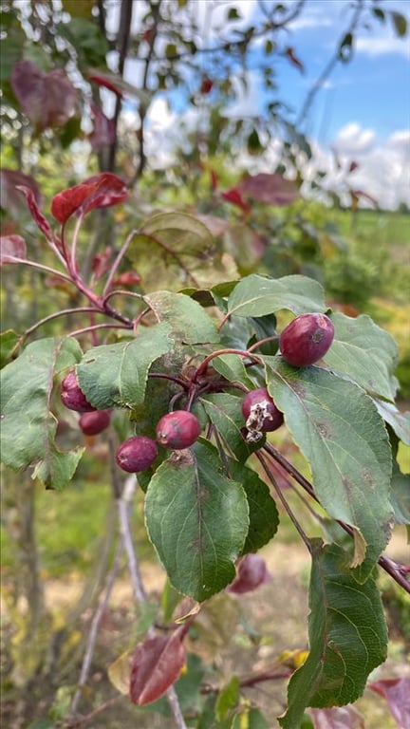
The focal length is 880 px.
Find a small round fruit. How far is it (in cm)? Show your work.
Location: (307, 339)
Opposite edges: (284, 359), (328, 318)
Span in the image = sqrt((328 - 284)^2 + (359 - 318)^2) = 60 px
Actual span: about 1.4 cm
Distance = focal length * actual span / span in the image = 880 * 1.4 / 60 = 20.5 cm
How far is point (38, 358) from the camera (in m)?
0.228
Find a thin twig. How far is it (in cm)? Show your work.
Location: (96, 628)
Opposite edges: (71, 714), (121, 539)
Span in the image = sqrt((121 - 71)^2 + (714 - 539)^2) = 182 px
Actual span: about 8.2 cm
Distance = focal length * actual span / span in the image = 880 * 8.2 / 182 = 39.6 cm
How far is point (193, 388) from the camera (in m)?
0.213
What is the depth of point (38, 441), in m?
0.218
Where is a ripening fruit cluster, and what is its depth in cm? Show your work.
Location: (184, 421)
Opposite edges: (87, 435), (332, 340)
Span in the image = sqrt((332 - 87)^2 + (435 - 340)^2) = 263 px
Actual span: about 5.9 cm
Distance = focal length * actual span / span in the image = 880 * 5.9 / 263 = 19.7 cm
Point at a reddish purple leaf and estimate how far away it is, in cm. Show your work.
Location: (157, 666)
Opposite edges: (134, 702), (182, 626)
Span in the image = sqrt((182 - 134)^2 + (702 - 626)^2) = 90 px
Actual span: about 3.2 cm
Distance = focal length * actual span / span in the image = 880 * 3.2 / 90 = 31.3 cm
